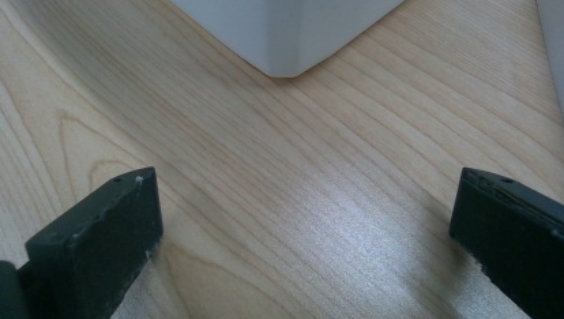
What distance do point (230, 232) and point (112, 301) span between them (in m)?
0.041

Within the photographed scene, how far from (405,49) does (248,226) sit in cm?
10.5

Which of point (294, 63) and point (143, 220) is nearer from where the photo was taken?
point (143, 220)

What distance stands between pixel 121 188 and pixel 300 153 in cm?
6.2

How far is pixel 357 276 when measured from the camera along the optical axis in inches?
3.62

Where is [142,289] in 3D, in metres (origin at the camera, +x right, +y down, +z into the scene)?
(-0.043, 0.040, 0.090)

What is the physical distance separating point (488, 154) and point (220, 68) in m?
0.112

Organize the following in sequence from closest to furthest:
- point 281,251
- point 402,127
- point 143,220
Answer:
point 143,220 → point 281,251 → point 402,127

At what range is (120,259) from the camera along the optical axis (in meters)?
0.065

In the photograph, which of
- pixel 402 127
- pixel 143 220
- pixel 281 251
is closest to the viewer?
pixel 143 220

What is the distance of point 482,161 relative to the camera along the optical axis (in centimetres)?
10.9

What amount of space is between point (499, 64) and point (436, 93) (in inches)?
1.38

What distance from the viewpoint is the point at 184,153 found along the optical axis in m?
0.110

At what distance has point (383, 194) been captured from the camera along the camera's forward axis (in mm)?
104

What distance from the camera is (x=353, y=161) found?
4.30 inches

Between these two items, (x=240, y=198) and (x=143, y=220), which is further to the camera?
(x=240, y=198)

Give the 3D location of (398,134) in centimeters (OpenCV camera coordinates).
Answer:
(4.5, -1.0, 11.5)

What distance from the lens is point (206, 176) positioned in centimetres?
10.6

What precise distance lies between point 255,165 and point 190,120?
0.033 metres

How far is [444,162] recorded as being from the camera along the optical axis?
109 mm

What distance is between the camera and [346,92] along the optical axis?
0.123m

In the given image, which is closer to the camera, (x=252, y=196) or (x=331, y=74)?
(x=252, y=196)

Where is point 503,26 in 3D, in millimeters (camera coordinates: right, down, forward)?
(105, -63, 141)
